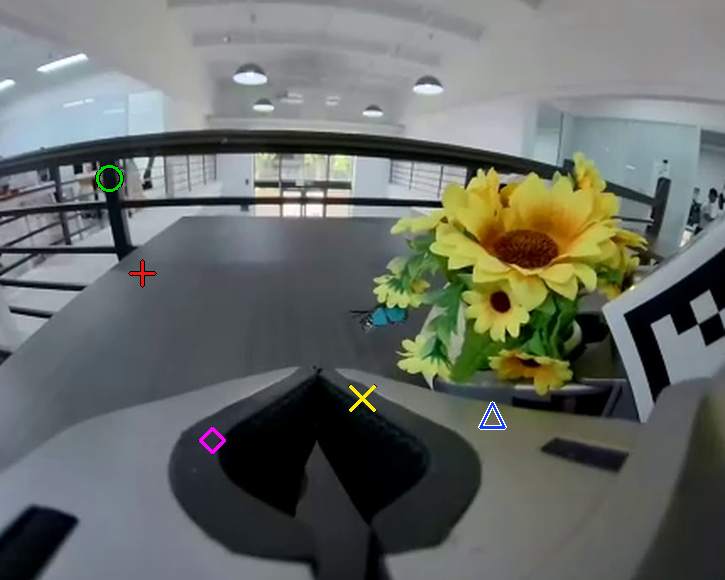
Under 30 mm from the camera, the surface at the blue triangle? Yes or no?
No

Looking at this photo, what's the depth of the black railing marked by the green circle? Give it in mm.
~543 mm

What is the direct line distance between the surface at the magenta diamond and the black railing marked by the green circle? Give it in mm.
~1028 mm

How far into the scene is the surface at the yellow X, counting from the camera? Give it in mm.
~74 mm

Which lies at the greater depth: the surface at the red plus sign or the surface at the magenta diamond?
The surface at the red plus sign

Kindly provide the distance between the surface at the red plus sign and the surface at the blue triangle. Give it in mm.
~476 mm

